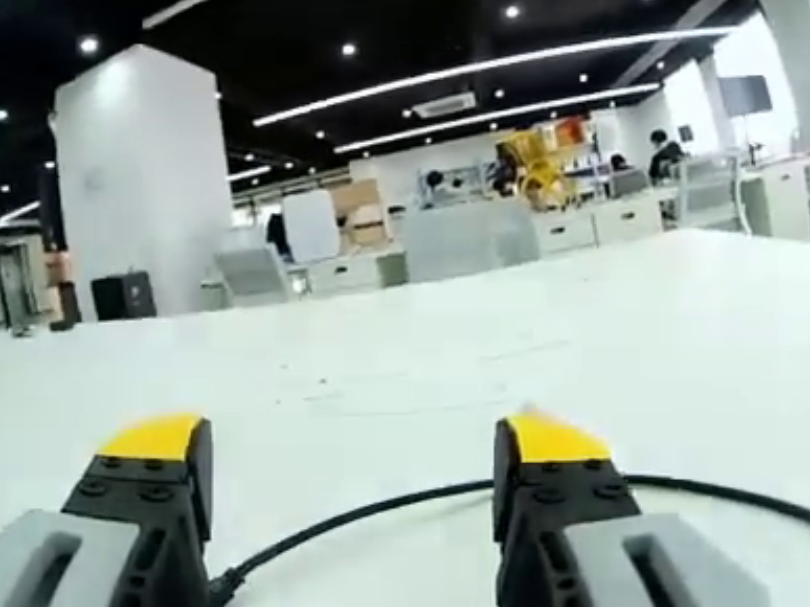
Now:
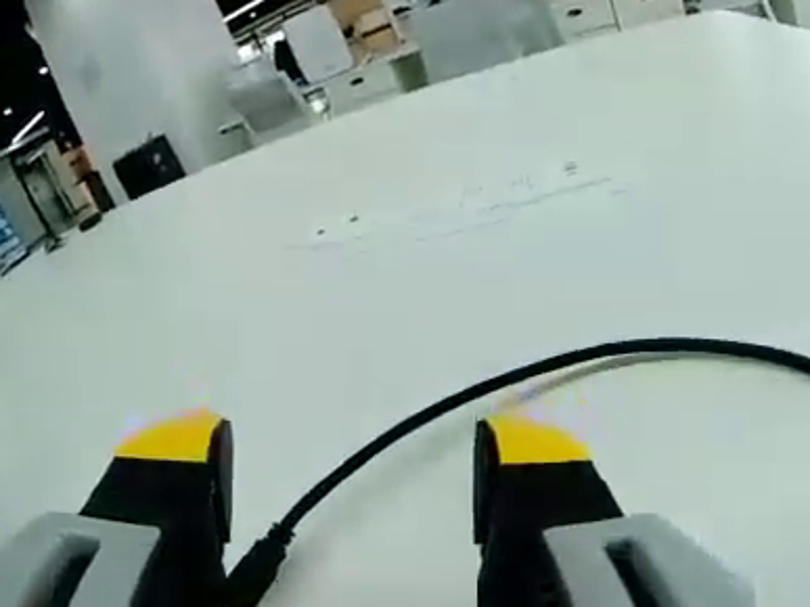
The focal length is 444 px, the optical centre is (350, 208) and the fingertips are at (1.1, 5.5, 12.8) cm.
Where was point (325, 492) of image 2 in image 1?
[278, 553]
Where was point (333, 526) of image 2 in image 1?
[265, 591]
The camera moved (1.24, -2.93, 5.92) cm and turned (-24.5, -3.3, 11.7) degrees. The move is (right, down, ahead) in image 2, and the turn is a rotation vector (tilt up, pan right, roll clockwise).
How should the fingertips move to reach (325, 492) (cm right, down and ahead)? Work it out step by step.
Same point in image 1: (278, 553)
Lens distortion: too large to triangulate
Depth by eye ≈ 14.0 cm
Right of the camera ≈ -0.9 cm
Down from the camera ≈ 10.6 cm
From the fingertips = (right, down, depth) − fingertips = (-0.9, 10.6, 14.0) − (1.1, 5.5, 12.8) = (-2.0, 5.1, 1.2) cm
Between the fingers? no
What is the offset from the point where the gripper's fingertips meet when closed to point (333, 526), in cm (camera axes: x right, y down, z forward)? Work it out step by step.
Same point in image 1: (265, 591)
Lens distortion: too large to triangulate
Depth by eye ≈ 14.0 cm
Right of the camera ≈ -0.6 cm
Down from the camera ≈ 12.4 cm
From the fingertips = (right, down, depth) − fingertips = (-0.6, 12.4, 14.0) − (1.1, 5.5, 12.8) = (-1.7, 6.9, 1.2) cm
Between the fingers? no
